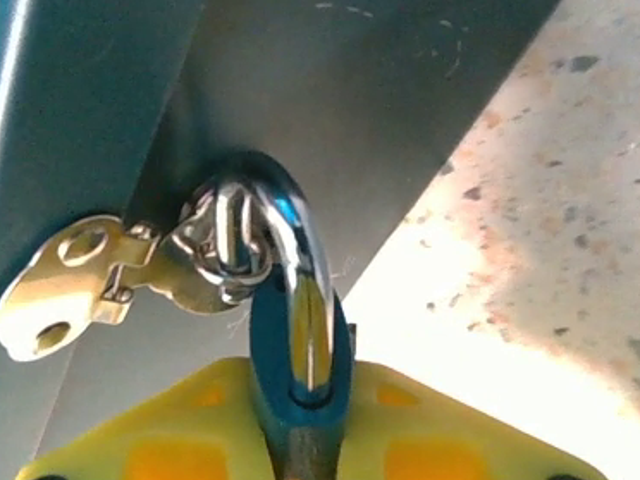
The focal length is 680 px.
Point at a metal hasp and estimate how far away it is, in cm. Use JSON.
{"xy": [300, 341], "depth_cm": 6.8}
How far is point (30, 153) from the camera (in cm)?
5.5
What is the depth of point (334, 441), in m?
0.069
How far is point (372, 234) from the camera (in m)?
0.115
